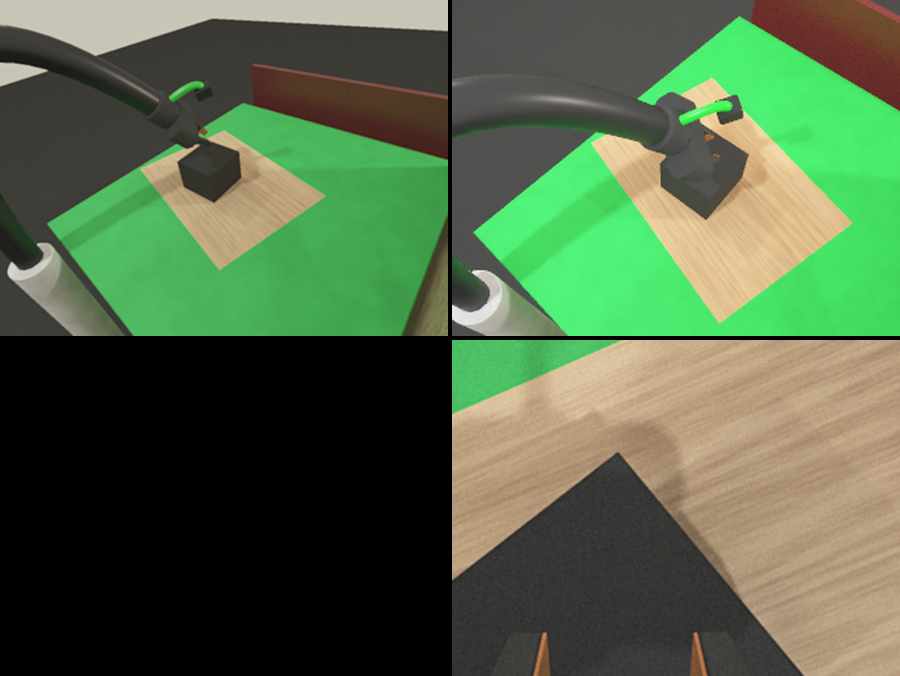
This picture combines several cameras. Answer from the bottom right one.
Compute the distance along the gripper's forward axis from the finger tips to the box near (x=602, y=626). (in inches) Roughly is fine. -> 2in
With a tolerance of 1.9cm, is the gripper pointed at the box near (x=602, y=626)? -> No
